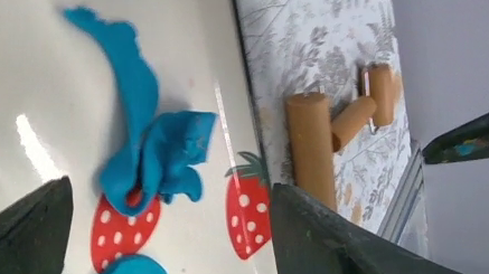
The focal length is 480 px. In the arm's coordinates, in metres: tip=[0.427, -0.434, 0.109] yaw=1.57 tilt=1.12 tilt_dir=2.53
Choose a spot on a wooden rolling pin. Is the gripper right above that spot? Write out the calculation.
Wooden rolling pin: at (308, 106)
Where the gripper would land: (24, 172)
Gap right in the picture: about 0.227 m
Gap up in the picture: about 0.030 m
Picture right, in the arm's axes = (cos(yaw), sin(yaw)) = (cos(1.57), sin(1.57)) = (0.001, 1.000)
Picture up, in the arm's axes = (-sin(yaw), cos(yaw)) = (-1.000, 0.001)
Move = gap right * picture right + gap up * picture up = 0.227 * (0.001, 1.000) + 0.030 * (-1.000, 0.001) = (-0.030, 0.227) m
Goal = tip + move = (0.427, -0.434) + (-0.030, 0.227) = (0.397, -0.207) m
Distance to move = sqrt((-0.030)^2 + 0.227^2) = 0.229 m
Lined up (within 0.02 m)? 0.229 >= 0.02, so no
